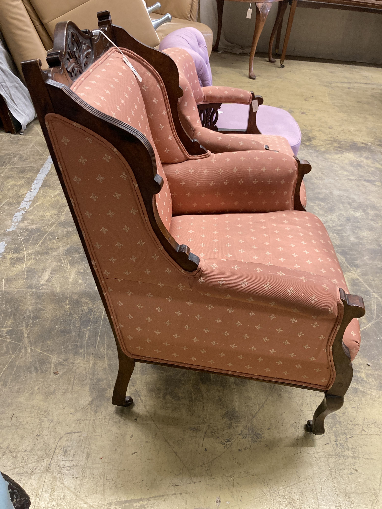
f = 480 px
Between the mahogany chair frame at column 148, row 177 and the upholstered back cushion at column 122, row 106, what's the distance? Measure in millimeters. Format: JSON
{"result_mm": 273}

how far away is the mahogany chair frame at column 148, row 177 from the camera in this shot
Measure in millimeters. Format: JSON
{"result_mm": 1012}

Does pixel column 92, row 244 lie farther from the camera than pixel column 22, row 383? Format: JSON
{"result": false}

Say how far pixel column 203, row 291 is from pixel column 322, row 293. Measure in millimeters. Format: JSON
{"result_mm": 276}

What's the camera's distance to the upholstered back cushion at column 122, row 106? Measure in millimeters. Format: JSON
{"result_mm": 1177}

How far off is pixel column 322, row 293 from whoever took this picture? Measure in millimeters. Format: JSON
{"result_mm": 1101}

Need depth of pixel column 203, row 291 from the camera. Measure in millimeters. Format: JSON
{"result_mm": 1131}

